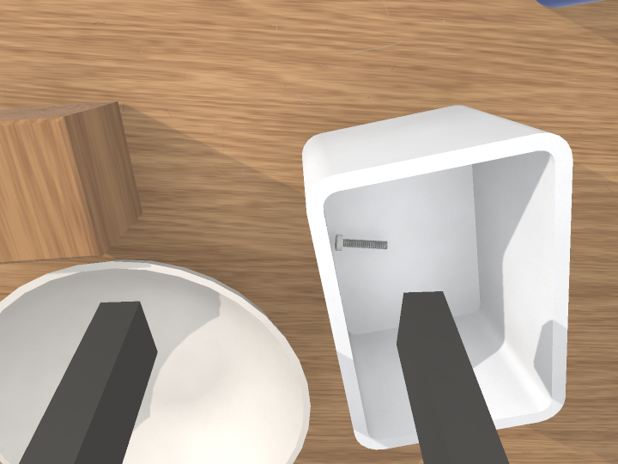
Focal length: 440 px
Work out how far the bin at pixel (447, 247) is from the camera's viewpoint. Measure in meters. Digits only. 0.208
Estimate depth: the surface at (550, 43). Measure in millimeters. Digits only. 178
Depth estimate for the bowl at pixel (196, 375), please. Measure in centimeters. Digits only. 23.1
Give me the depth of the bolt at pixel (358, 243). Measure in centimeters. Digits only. 20.0
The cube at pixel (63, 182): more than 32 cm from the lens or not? no
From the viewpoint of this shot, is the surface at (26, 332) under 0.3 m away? yes
